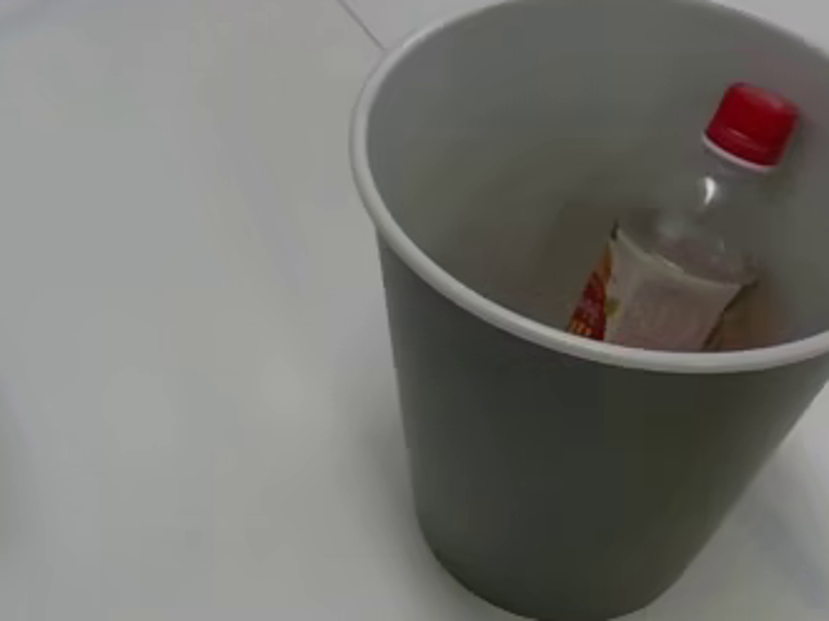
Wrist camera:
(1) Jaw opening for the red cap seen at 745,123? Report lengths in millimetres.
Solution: I'd estimate 30 millimetres.
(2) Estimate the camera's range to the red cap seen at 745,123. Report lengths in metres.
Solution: It's 0.386 metres away.
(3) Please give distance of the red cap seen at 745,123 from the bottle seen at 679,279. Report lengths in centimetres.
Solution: 6.5 centimetres
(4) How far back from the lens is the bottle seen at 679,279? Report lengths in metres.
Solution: 0.403 metres from the camera.
